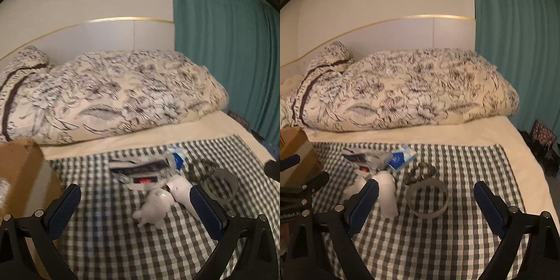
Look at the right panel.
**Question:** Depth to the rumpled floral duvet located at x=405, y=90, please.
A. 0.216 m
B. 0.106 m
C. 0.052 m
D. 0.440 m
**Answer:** D

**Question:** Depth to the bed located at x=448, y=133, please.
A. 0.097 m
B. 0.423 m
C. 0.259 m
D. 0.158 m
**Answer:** B

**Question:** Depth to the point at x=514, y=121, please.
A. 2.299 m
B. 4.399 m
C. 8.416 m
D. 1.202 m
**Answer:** D

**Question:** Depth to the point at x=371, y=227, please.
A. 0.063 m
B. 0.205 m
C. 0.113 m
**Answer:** B

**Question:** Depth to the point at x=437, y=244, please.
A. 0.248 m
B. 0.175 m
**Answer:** B

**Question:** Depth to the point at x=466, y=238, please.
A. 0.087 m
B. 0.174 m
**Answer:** B

